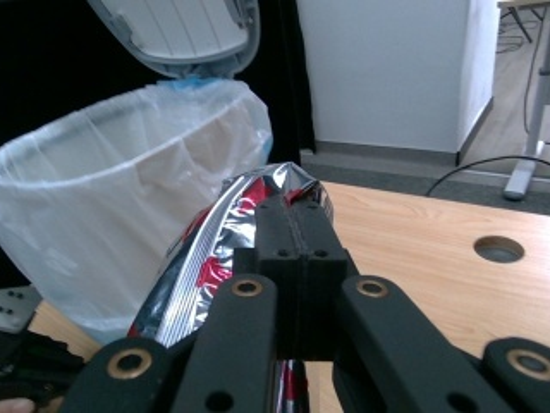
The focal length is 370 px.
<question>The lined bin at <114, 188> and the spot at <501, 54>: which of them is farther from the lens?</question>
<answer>The spot at <501, 54> is further.</answer>
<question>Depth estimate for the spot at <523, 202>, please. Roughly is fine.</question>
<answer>Depth: 147 cm.</answer>
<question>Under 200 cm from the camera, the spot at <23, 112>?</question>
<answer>yep</answer>
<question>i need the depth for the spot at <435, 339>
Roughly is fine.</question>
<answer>Around 6 cm.</answer>
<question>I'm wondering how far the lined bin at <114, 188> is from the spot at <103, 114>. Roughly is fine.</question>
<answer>It comes to 20 cm.</answer>
